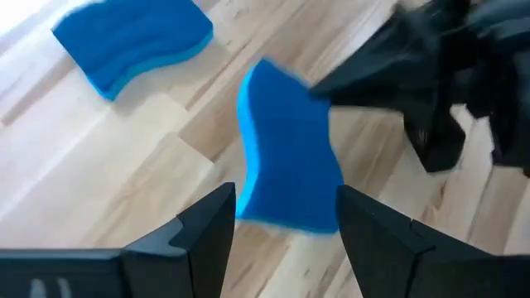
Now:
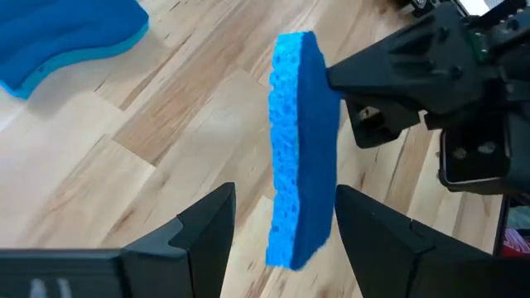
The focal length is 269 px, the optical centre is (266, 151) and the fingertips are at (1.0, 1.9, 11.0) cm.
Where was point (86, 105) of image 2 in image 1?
[158, 105]
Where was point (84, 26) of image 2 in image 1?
[159, 36]
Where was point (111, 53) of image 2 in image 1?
[181, 59]
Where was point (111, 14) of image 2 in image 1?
[181, 25]
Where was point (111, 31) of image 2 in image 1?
[180, 40]
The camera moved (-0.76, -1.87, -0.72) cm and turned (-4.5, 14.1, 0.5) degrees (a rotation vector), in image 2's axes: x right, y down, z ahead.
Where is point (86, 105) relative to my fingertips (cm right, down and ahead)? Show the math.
In image 1: (158, 105)
Lens distortion: small
Corrected for the turn = (158, 105) rotated by (4.5, -14.1, -0.5) degrees = (67, 76)
Disparity in y = 76 - 105 = -29 px
Pixels from centre = 76 - 151 = -75 px
Depth = (focal length * move down - pixels from centre * move ahead) / disparity = (269 * (-1.87) - (-75) * (-0.72)) / (-29) = (-503.03 - 54) / (-29) = -557.03 / (-29) = 19.2 cm
Right of the camera ~ -13.0 cm
Down from the camera ~ -3.3 cm
From the fingertips = (right, down, depth) - fingertips = (-13.0, -3.3, 19.2) - (1.0, 1.9, 11.0) = (-14.0, -5.2, 8.2) cm
Is that point where the fingertips would close? no
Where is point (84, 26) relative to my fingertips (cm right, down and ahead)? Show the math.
In image 1: (159, 36)
Lens distortion: small
Corrected for the turn = (159, 36) rotated by (4.5, -14.1, -0.5) degrees = (64, -8)
Disparity in y = -8 - 26 = -34 px
Pixels from centre = -8 - 151 = -159 px
Depth = (focal length * move down - pixels from centre * move ahead) / disparity = (269 * (-1.87) - (-159) * (-0.72)) / (-34) = (-503.03 - 114.48) / (-34) = -617.51 / (-34) = 18.2 cm
Right of the camera ~ -12.6 cm
Down from the camera ~ -8.6 cm
From the fingertips = (right, down, depth) - fingertips = (-12.6, -8.6, 18.2) - (1.0, 1.9, 11.0) = (-13.6, -10.5, 7.2) cm
Is that point where the fingertips would close? no
